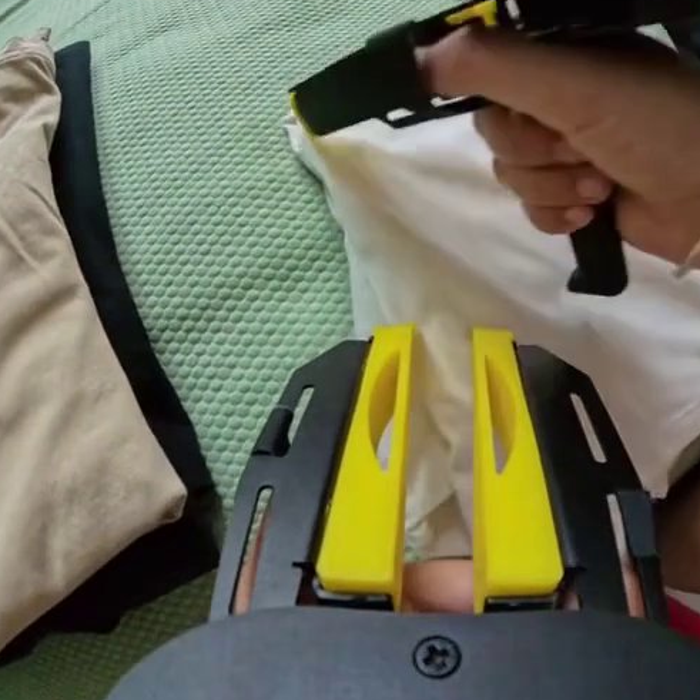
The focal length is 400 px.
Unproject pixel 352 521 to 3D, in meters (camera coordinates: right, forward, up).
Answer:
(0.000, 0.073, -0.032)

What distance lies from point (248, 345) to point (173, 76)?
9.38 inches

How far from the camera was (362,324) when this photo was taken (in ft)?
0.731

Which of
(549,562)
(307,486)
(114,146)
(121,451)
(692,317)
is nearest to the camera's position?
(549,562)

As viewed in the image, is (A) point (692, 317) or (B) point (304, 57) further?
(B) point (304, 57)

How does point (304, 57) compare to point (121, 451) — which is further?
point (304, 57)

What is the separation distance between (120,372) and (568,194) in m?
0.196

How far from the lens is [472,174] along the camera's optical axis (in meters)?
0.215

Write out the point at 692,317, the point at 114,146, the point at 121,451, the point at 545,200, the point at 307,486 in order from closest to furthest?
the point at 307,486, the point at 545,200, the point at 121,451, the point at 692,317, the point at 114,146

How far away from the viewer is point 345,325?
0.228 metres

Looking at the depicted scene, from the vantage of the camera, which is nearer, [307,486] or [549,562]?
[549,562]

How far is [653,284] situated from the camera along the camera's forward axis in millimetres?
202

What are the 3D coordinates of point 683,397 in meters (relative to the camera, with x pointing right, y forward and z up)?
(0.204, 0.190, -0.030)

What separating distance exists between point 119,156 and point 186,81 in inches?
3.12

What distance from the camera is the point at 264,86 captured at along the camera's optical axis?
268mm

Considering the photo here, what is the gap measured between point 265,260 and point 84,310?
0.105 metres

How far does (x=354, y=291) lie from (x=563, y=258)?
12.4 centimetres

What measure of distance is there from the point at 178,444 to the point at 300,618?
17.5cm

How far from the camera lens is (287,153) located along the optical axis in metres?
0.255

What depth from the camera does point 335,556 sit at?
0.068m

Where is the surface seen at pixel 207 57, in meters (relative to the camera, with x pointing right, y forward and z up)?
(-0.131, 0.277, 0.236)

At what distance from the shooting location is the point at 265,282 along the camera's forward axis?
236 millimetres

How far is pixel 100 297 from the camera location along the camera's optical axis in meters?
0.200
